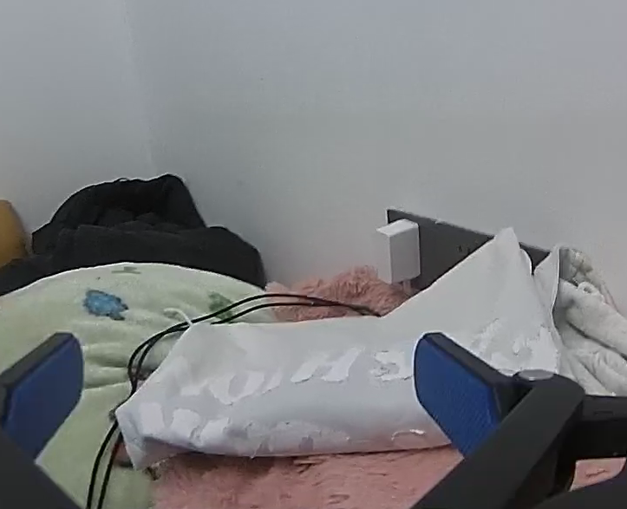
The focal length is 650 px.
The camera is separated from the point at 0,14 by 1266 mm.
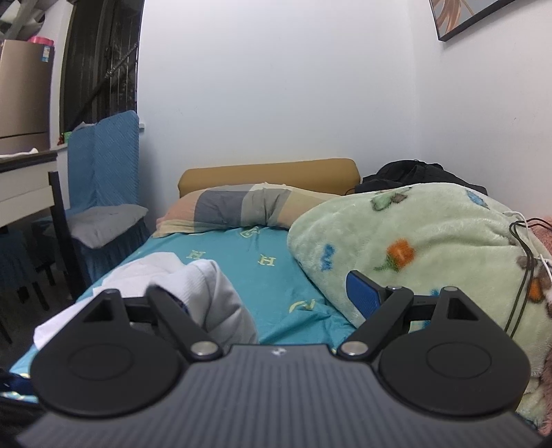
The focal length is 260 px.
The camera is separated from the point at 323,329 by 399 mm.
